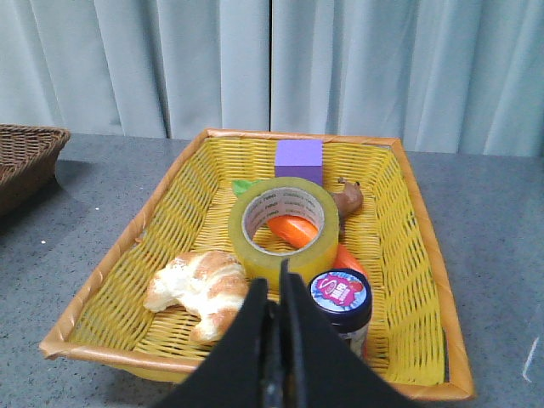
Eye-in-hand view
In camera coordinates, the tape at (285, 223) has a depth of four hundred sixty-nine millimetres.
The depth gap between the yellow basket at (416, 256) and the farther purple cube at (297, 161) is one hundred thirty millimetres.
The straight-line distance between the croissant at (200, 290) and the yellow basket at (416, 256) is two hundred two millimetres.
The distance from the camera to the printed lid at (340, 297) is two hundred ninety-nine millimetres.
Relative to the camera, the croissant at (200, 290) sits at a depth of three hundred sixty-five millimetres.
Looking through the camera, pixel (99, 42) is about seven hundred fourteen millimetres away.
